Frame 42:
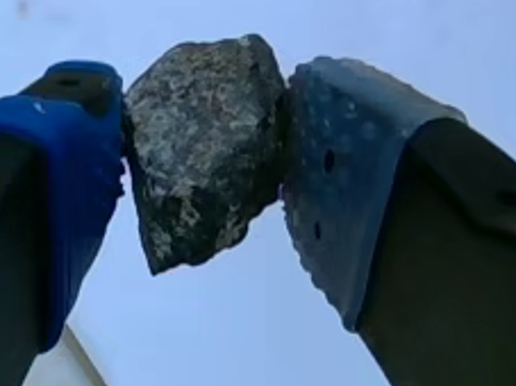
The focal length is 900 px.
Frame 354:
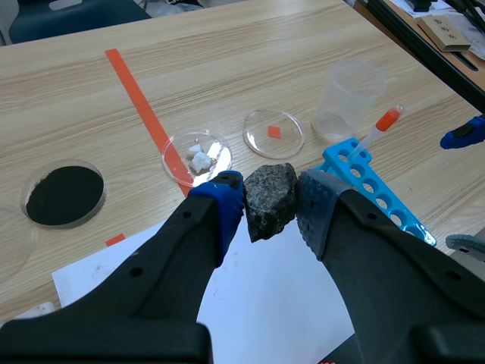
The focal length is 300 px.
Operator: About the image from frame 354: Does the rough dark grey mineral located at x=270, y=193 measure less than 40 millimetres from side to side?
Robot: yes
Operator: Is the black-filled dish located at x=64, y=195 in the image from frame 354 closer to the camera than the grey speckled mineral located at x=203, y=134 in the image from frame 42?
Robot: no
